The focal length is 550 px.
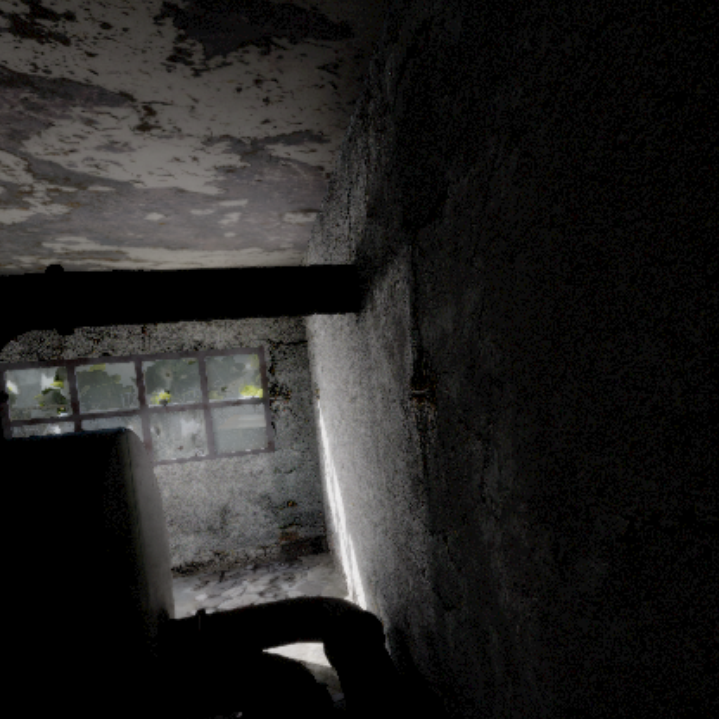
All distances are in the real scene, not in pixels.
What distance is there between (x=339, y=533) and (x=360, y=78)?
803cm

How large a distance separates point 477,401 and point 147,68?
14.1ft

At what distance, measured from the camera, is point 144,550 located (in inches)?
256

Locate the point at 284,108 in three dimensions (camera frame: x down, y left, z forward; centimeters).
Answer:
(-257, 74, 619)

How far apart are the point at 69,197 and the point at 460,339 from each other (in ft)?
22.8

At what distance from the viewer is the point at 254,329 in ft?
43.9

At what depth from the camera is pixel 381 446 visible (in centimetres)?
633

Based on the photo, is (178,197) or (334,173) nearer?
(334,173)

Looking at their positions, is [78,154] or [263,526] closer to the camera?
[78,154]

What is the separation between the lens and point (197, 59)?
17.4ft

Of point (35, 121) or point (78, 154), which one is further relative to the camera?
point (78, 154)

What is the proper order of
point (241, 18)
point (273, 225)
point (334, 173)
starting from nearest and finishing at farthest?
point (241, 18)
point (334, 173)
point (273, 225)

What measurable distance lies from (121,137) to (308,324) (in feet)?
21.3

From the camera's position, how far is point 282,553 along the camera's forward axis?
13.1m

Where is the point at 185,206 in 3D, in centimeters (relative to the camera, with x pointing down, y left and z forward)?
(-225, 257, 903)

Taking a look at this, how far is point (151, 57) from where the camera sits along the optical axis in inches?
207

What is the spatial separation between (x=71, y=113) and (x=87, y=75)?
789mm

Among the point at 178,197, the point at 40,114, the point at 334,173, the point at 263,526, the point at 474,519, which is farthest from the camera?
the point at 263,526

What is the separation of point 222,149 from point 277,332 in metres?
6.64

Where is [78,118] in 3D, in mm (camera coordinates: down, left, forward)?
(-2382, 2786, 6247)

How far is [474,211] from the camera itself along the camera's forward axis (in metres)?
3.28

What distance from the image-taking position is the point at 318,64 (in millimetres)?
5438

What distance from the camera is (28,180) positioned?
7757 mm
